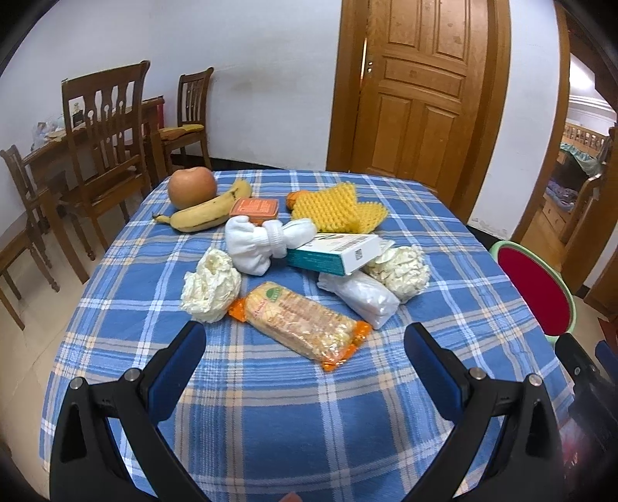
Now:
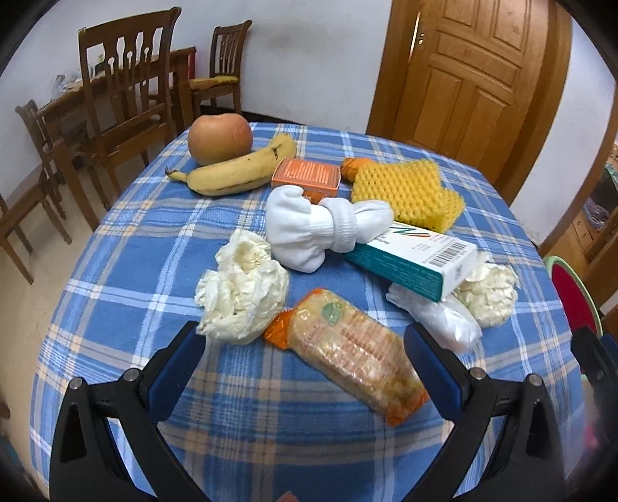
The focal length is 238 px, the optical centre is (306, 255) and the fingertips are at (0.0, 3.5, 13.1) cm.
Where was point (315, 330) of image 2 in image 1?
[261, 305]
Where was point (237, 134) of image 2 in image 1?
[205, 184]
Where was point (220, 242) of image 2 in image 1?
[198, 262]
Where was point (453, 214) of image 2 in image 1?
[374, 221]
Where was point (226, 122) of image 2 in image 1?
[196, 175]
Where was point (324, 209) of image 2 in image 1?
[262, 228]
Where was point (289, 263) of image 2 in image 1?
[244, 269]
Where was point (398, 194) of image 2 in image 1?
[324, 212]
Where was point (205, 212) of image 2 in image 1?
[185, 243]
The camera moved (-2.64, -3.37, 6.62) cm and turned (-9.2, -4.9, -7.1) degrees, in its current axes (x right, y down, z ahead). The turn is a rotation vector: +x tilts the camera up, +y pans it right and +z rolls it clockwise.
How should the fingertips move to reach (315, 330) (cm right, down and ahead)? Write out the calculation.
Match in image 1: (261, 305)
Lens distortion: small
Without the rotation = (261, 305) rotated by (9.2, 4.9, 7.1) degrees = (279, 261)
Parallax in y = 261 − 330 = -69 px
Pixels from centre = 261 − 255 = 6 px
Depth = (focal length × move down − pixels from centre × move ahead) ÷ parallax = (238 × (-3.37) − 6 × 6.62) ÷ (-69) = (-802.06 − 39.72) ÷ (-69) = -841.78 ÷ (-69) = 12.2 cm
Right of the camera ≈ 0.5 cm
Down from the camera ≈ 4.0 cm
From the fingertips = (right, down, depth) − fingertips = (0.5, 4.0, 12.2) − (0.0, 3.5, 13.1) = (0.5, 0.5, -0.9) cm
Is that point where the fingertips would close? yes
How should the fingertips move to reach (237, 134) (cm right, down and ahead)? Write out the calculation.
Match in image 1: (205, 184)
Lens distortion: too large to triangulate
Depth by eye ≈ 21.7 cm
Right of the camera ≈ -7.2 cm
Down from the camera ≈ -12.6 cm
From the fingertips = (right, down, depth) − fingertips = (-7.2, -12.6, 21.7) − (0.0, 3.5, 13.1) = (-7.2, -16.1, 8.6) cm
Is that point where the fingertips would close? no
